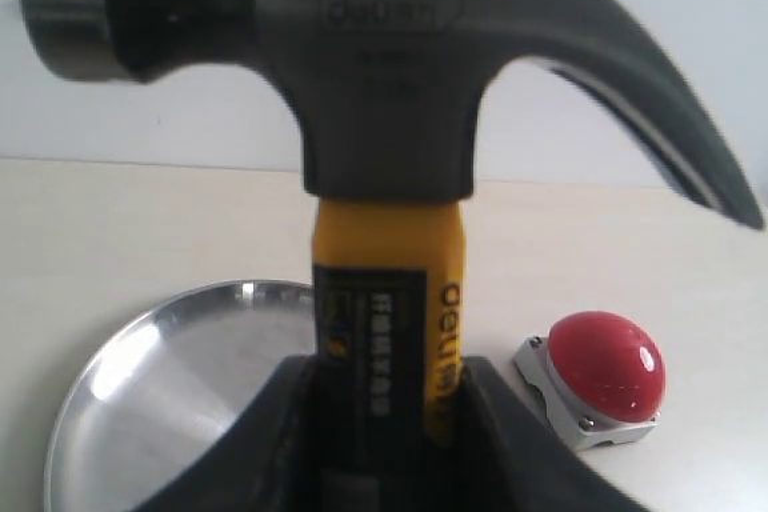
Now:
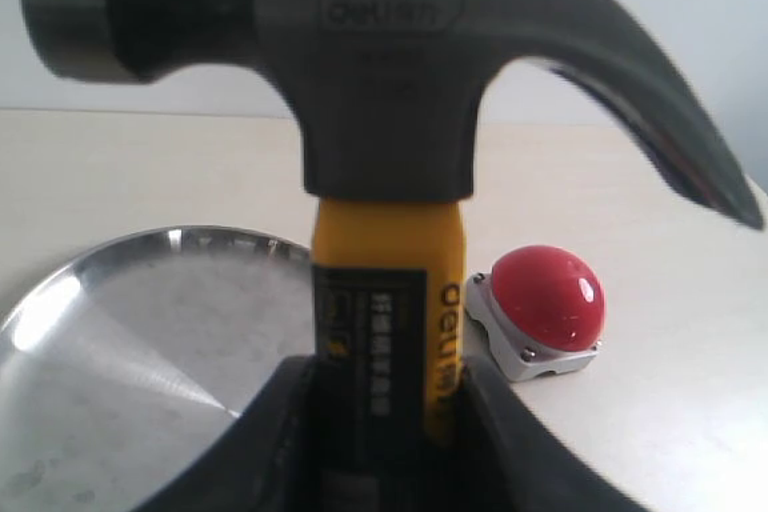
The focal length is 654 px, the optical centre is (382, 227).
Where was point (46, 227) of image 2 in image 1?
[123, 277]
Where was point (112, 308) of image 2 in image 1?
[183, 360]
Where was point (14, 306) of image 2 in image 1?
[94, 353]
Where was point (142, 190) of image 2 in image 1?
[211, 242]
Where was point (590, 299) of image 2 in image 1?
[650, 368]
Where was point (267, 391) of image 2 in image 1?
on the gripper
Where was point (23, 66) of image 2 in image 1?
[108, 123]
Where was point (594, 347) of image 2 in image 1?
[653, 418]
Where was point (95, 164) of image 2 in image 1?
[168, 217]
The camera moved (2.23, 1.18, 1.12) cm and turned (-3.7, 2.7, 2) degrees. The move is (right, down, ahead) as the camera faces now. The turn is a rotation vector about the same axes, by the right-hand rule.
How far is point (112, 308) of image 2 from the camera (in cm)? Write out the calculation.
Match in image 1: (183, 360)
Lens distortion: small
Corrected for the turn = (183, 360) rotated by (3.7, -2.7, -2) degrees = (155, 326)
Shift in x = 155 - 112 = 43 px
Pixels from centre = 155 - 382 = -227 px
Depth = (focal length · move right - pixels from centre · move ahead) / shift = (654 · 2.23 - (-227) · 1.12) / 43 = (1458.42 - (-254.24)) / 43 = 1712.66 / 43 = 39.8 cm
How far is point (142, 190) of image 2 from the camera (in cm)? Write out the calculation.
Match in image 1: (211, 242)
Lens distortion: small
Corrected for the turn = (211, 242) rotated by (3.7, -2.7, -2) degrees = (177, 206)
Shift in x = 177 - 142 = 35 px
Pixels from centre = 177 - 382 = -205 px
Depth = (focal length · move right - pixels from centre · move ahead) / shift = (654 · 2.23 - (-205) · 1.12) / 35 = (1458.42 - (-229.6)) / 35 = 1688.02 / 35 = 48.2 cm
